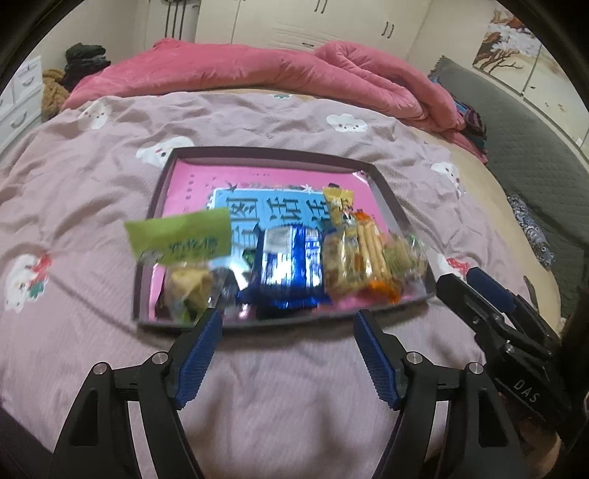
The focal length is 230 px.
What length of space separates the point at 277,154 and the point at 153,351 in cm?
27.7

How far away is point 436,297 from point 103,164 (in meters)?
0.495

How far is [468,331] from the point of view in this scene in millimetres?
218

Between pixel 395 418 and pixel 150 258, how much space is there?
250 millimetres

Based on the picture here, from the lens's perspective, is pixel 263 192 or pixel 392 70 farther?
pixel 392 70

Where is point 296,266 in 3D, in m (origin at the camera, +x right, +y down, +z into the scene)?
(0.005, 0.010, 0.164)

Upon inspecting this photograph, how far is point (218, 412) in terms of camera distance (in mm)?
139

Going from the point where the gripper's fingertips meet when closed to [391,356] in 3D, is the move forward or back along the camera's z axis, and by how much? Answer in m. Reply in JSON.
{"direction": "back", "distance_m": 0.055}

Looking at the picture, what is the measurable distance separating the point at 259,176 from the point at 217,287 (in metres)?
0.176

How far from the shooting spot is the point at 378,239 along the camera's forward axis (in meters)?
0.220

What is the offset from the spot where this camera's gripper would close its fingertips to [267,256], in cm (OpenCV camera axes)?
(-1.6, -3.2, 3.1)

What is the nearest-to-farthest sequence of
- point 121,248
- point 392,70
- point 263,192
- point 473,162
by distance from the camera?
point 121,248, point 263,192, point 392,70, point 473,162

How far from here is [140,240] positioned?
0.131m

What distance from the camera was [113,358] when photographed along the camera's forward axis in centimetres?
12.8

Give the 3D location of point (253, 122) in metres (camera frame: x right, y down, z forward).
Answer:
(-0.066, -0.231, 0.353)

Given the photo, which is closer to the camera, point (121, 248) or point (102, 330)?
point (102, 330)

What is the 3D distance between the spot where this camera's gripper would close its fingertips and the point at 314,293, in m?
0.038

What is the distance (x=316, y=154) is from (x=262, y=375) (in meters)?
0.286

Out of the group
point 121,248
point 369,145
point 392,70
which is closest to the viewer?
point 121,248

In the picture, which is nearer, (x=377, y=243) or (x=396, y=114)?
(x=377, y=243)

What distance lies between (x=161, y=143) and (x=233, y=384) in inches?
13.37

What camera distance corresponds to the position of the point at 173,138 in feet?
0.965

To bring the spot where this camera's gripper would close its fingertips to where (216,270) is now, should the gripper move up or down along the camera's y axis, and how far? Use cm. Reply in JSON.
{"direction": "up", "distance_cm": 2.0}

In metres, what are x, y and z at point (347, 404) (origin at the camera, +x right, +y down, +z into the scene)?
(0.050, 0.132, 0.161)

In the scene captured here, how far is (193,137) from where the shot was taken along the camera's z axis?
0.303 m

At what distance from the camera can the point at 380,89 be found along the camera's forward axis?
61.9 cm

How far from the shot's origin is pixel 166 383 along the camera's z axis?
0.200 feet
